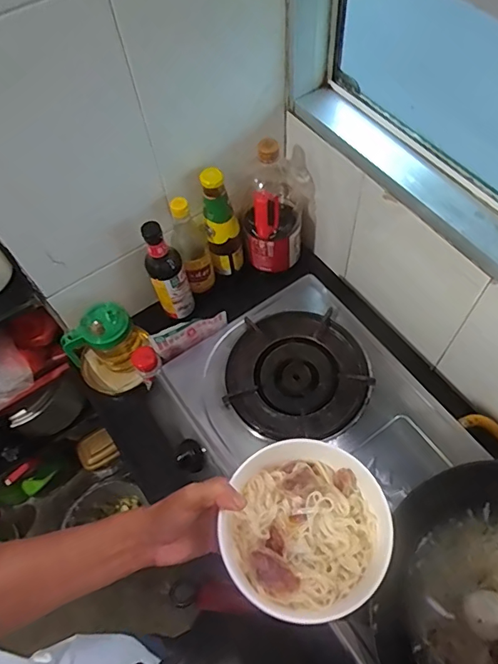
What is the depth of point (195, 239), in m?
0.862
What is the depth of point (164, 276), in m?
0.844
